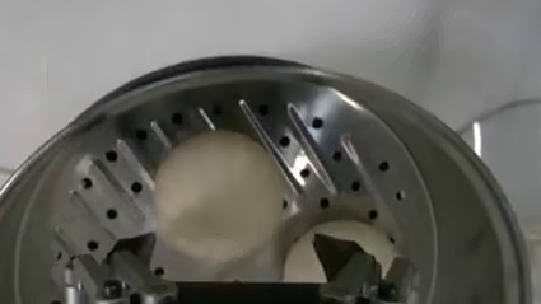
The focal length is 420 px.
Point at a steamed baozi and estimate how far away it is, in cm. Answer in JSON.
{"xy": [214, 195], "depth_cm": 21.2}
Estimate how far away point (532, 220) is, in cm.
45.5
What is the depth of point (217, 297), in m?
0.155
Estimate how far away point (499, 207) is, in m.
0.213
